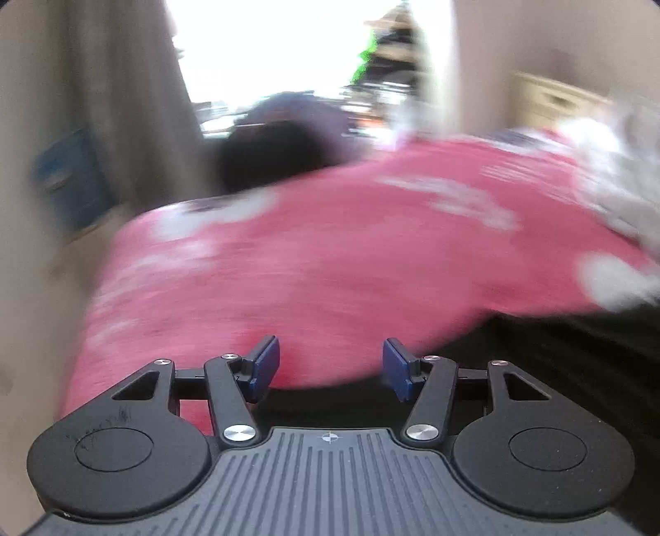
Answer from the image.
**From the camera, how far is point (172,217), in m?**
around 0.424 m

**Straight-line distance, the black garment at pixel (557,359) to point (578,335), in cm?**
around 3.5 cm

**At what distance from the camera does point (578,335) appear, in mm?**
around 182 mm

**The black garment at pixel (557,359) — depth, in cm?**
around 17.4 cm

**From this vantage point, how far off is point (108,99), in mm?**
around 840 mm

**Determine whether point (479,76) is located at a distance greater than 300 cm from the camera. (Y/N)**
N

